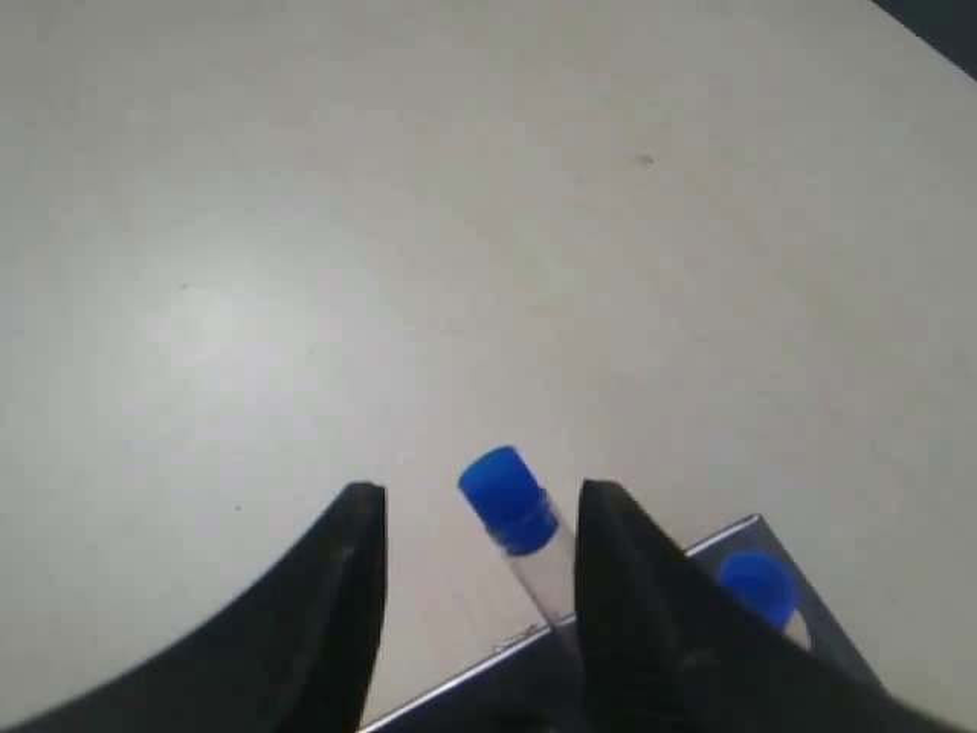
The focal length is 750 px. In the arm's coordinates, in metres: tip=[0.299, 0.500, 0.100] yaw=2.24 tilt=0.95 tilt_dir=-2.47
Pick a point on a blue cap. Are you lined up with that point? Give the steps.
Blue cap: pixel (751, 576)
Going straight down, the gripper lands at: (474, 679)
Offset right in the image ≈ 0.042 m
Offset up in the image ≈ -0.005 m (as if seen from straight overhead; perspective puts the point's pixel above the landing spot)
Image right, in the arm's axes = (cos(yaw), sin(yaw)) = (cos(2.24), sin(2.24)) = (-0.620, 0.784)
Image up, in the arm's axes = (-sin(yaw), cos(yaw)) = (-0.784, -0.620)
Move = offset right × image right + offset up × image up = 0.042 × (-0.620, 0.784) + (-0.005) × (-0.784, -0.620) = (-0.022, 0.036) m
Goal = tip + move = (0.299, 0.500) + (-0.022, 0.036) = (0.277, 0.536) m
Distance to move = √((-0.022)² + 0.036²) = 0.042 m
Lined up (within 0.02 m)? 0.042 ≥ 0.02, so no
